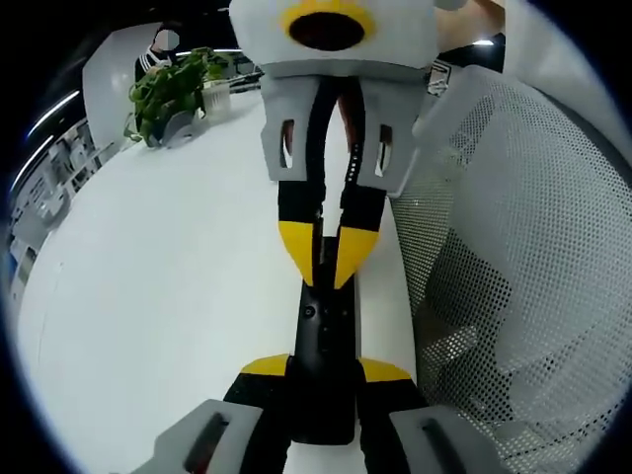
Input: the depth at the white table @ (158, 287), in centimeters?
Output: 15.2 cm.
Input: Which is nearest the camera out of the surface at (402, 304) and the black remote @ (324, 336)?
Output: The black remote @ (324, 336).
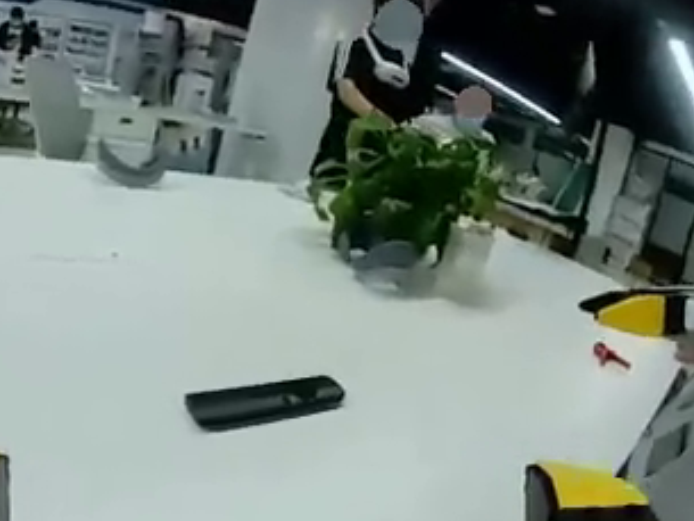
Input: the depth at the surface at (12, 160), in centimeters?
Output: 89.0 cm.
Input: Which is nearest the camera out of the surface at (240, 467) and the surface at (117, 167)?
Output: The surface at (240, 467).
